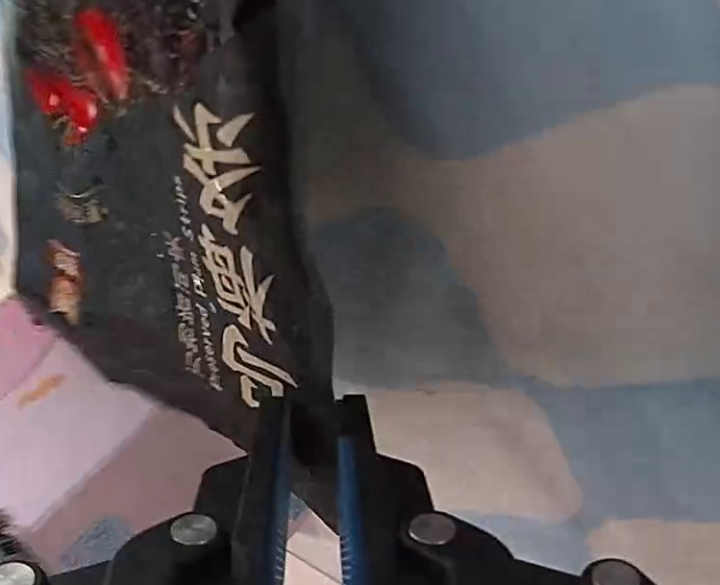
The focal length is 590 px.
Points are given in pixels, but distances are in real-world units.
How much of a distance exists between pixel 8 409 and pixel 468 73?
0.185 metres

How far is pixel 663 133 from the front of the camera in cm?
7.8

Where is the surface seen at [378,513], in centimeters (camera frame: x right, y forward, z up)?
(0.3, 8.8, -3.4)

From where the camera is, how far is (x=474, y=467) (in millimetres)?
159

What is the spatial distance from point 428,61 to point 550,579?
0.276 feet

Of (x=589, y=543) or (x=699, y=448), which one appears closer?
(x=699, y=448)

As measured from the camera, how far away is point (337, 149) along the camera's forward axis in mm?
118

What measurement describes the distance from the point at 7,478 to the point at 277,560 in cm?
12.2

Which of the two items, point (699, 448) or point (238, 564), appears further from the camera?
point (699, 448)

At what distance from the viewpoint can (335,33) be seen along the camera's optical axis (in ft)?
0.331

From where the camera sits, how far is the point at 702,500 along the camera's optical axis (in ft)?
0.378

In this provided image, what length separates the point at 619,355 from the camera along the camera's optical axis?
10.8 centimetres

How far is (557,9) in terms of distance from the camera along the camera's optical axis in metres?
0.076

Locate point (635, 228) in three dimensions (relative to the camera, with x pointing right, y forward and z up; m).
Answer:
(0.046, 0.090, 0.010)

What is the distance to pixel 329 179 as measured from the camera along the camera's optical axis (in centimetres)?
12.5

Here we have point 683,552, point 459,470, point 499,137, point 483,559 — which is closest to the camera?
point 483,559

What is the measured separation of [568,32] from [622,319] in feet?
0.174

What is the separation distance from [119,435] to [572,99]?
148 millimetres

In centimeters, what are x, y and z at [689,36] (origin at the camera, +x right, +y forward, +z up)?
(4.6, 6.7, 3.4)

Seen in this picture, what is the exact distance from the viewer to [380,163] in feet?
0.374

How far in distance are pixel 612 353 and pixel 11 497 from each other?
16.4 centimetres

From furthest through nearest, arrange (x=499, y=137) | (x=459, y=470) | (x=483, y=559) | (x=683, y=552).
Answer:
(x=459, y=470)
(x=683, y=552)
(x=499, y=137)
(x=483, y=559)

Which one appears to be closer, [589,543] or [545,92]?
[545,92]
